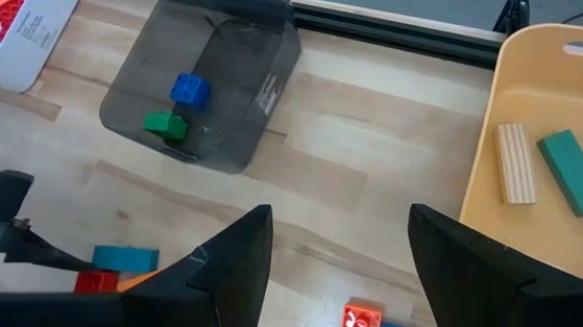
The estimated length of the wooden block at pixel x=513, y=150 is 7.1 centimeters.
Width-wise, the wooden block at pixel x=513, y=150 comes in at 2.7 centimeters.
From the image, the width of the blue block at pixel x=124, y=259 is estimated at 2.6 centimeters.
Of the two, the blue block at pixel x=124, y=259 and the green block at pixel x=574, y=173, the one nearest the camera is the green block.
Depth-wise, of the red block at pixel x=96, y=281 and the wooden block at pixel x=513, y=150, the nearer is the wooden block.
